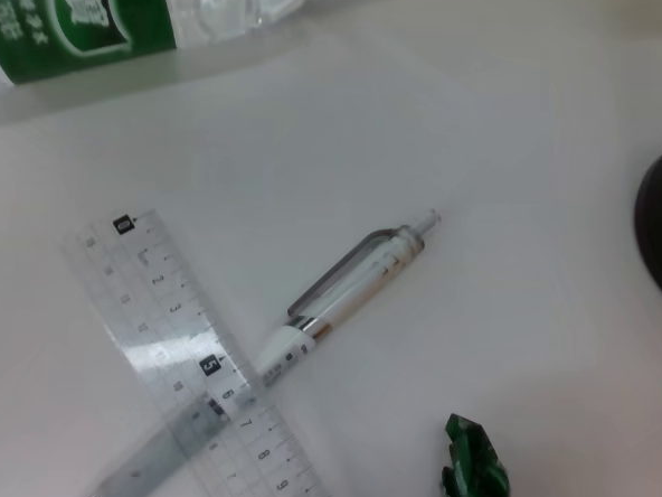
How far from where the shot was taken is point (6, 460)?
0.20 m

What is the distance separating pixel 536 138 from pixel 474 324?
0.250 ft

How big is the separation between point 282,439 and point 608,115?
0.17 m

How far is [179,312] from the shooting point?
0.22 meters

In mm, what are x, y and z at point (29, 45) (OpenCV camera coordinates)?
(-91, -61, 208)

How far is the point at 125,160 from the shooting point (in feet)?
0.77

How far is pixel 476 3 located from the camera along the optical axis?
26.9 centimetres

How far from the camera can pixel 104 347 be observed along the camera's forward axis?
0.693 feet

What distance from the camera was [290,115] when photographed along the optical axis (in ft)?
0.81

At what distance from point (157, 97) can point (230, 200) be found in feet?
0.16

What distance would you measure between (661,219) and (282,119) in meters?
0.13

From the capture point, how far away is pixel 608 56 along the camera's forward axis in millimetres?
265

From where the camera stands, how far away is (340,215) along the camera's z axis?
0.23m

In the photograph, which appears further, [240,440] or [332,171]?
[332,171]

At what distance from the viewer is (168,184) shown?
0.761 ft

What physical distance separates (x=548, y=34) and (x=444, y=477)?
17.3 centimetres

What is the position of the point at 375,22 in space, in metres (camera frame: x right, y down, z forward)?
(0.017, -0.087, 0.262)

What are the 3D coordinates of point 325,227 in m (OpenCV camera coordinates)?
(-0.002, -0.007, 0.231)

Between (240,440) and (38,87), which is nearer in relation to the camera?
(240,440)

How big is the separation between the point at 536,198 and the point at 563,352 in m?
0.06
